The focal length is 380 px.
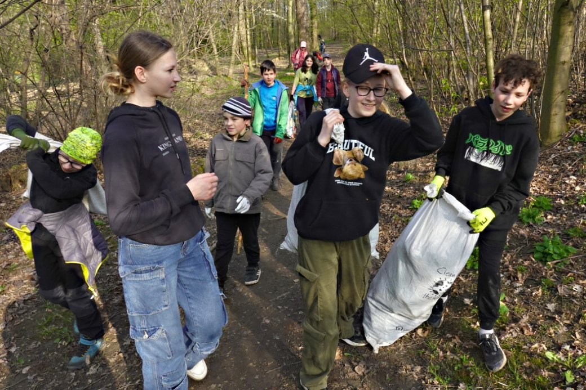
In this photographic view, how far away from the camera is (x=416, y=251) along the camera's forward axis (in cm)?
269

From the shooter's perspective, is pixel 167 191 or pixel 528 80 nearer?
pixel 167 191

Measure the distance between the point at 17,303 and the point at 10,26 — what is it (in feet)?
14.2

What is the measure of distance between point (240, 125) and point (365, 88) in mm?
1624

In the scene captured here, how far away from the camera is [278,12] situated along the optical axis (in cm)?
2603

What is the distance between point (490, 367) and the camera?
2.61 meters

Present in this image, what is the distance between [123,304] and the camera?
3.78 m

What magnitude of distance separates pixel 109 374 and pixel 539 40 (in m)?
7.32

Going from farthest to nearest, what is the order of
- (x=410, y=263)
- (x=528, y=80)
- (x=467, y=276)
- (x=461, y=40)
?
(x=461, y=40) → (x=467, y=276) → (x=410, y=263) → (x=528, y=80)

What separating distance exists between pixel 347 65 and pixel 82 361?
299 centimetres

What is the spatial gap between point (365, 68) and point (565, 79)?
410cm

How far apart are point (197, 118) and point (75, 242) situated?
7154mm

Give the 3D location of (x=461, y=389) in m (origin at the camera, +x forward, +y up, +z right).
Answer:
(2.54, -1.29, 1.12)

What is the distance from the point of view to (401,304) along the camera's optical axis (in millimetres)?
2812

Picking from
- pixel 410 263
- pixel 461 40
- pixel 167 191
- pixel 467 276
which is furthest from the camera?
pixel 461 40

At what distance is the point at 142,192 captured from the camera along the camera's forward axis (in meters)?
1.89

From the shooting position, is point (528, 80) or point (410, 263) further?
point (410, 263)

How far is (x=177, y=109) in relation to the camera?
8.23m

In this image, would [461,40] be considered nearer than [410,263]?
No

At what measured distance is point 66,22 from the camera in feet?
18.2

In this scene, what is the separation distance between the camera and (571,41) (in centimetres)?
453

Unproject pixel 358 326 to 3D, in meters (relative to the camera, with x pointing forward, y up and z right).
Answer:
(3.08, -1.06, 0.53)

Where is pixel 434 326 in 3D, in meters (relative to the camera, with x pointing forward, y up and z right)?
(3.06, -1.05, 1.13)
